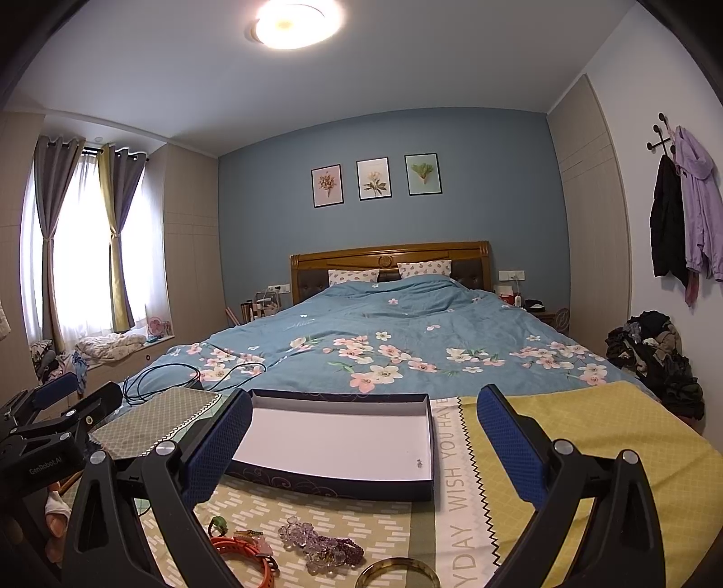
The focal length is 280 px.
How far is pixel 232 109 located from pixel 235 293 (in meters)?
1.955

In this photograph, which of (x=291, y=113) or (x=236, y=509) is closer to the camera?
(x=236, y=509)

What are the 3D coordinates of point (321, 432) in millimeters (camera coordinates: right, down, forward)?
(-58, 169, 365)

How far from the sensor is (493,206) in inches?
84.70

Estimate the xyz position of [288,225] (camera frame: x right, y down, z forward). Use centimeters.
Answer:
(-74.6, -86.7, 259.9)

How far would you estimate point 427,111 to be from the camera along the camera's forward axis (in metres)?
2.092

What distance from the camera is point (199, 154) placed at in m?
2.313

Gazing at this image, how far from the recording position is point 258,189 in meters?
2.598

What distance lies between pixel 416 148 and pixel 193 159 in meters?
2.317

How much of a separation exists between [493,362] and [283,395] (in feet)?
2.074

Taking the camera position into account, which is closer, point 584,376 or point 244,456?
point 244,456

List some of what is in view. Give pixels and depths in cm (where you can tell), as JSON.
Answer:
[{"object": "cloth-covered table", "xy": [609, 452]}, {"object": "gold bangle", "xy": [398, 572]}, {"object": "box", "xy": [334, 484], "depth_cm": 23.5}, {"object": "crystal bracelet", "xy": [316, 545]}, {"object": "green ring", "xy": [219, 523]}, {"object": "orange band", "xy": [246, 550]}]

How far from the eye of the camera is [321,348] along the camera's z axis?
0.868m

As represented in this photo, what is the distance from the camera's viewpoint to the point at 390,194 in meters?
2.335

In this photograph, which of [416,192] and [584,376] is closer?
[584,376]

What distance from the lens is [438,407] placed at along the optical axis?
0.400 m

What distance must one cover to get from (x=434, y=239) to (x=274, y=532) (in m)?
2.407

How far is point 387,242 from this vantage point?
7.942 ft
